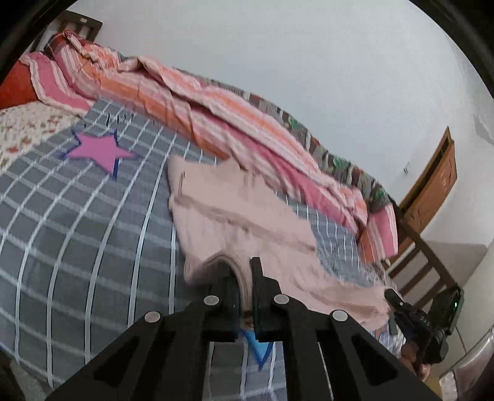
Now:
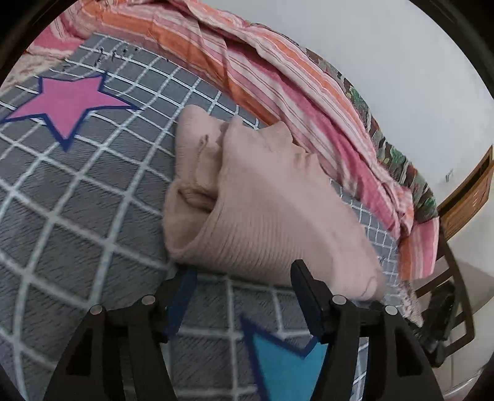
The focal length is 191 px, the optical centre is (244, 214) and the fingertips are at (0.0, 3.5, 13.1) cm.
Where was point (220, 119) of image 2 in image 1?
[192, 162]
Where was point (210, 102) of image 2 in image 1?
[184, 151]
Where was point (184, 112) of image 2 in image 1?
[171, 160]
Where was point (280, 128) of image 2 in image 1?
[231, 162]
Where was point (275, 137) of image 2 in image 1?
[228, 169]
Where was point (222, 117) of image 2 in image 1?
[192, 160]
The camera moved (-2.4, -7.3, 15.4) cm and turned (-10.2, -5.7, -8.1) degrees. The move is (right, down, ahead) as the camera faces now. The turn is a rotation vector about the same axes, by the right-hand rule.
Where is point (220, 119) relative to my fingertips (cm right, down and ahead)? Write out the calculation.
Same point in image 1: (192, 162)
Lens distortion: small
Corrected for the turn = (192, 162) rotated by (10.2, 5.7, 8.1) degrees = (220, 119)
Parallax in x = 220 - 220 = 0 px, too small to triangulate
Depth ~ 26.3 cm
Right of the camera ~ -3.5 cm
Down from the camera ~ -14.5 cm
Offset = (right, down, depth) - fingertips = (-3.5, -14.5, 26.3) - (0.0, 3.5, 13.1) = (-3.5, -18.0, 13.2) cm
If I closed now, would that point be between the fingertips? no
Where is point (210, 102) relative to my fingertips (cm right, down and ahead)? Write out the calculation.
Same point in image 1: (184, 151)
Lens distortion: too large to triangulate
Depth ~ 25.7 cm
Right of the camera ~ -5.2 cm
Down from the camera ~ -17.6 cm
Offset = (right, down, depth) - fingertips = (-5.2, -17.6, 25.7) - (0.0, 3.5, 13.1) = (-5.2, -21.1, 12.6) cm
If I closed now, would that point be between the fingertips? no
